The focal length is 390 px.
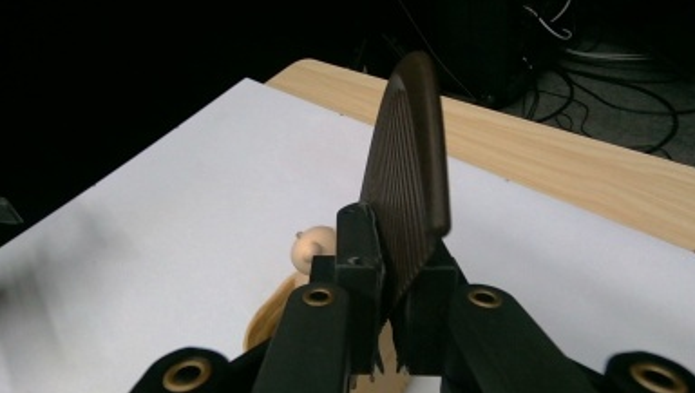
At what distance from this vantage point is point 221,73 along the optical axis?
1.006 meters

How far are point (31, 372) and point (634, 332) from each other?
0.438 metres

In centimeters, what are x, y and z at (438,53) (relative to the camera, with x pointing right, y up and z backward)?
(31.6, 49.6, -137.9)

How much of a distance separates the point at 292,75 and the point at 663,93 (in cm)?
130.8

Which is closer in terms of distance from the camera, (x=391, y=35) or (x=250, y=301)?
(x=250, y=301)

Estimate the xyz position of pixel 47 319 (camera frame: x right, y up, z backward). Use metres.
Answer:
(-0.273, -0.112, -0.348)

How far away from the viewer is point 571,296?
246 mm

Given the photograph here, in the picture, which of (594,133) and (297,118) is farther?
(594,133)

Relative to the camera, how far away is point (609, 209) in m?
0.305

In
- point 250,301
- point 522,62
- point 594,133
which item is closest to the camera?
point 250,301

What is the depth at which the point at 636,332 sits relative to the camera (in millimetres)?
223

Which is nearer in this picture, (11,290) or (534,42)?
(11,290)

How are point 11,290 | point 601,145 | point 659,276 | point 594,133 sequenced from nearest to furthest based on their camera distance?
1. point 659,276
2. point 601,145
3. point 11,290
4. point 594,133

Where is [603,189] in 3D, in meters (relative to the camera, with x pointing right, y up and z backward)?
(0.206, 0.006, -0.319)

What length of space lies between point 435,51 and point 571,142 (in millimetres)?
1122

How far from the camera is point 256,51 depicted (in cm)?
106.4

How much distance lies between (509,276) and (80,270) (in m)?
0.393

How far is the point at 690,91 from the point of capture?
1256mm

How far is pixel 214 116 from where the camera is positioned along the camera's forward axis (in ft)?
1.707

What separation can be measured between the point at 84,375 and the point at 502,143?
41.1 cm

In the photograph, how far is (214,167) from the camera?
0.441 m

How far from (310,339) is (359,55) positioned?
4.584 feet

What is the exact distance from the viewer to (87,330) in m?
0.328
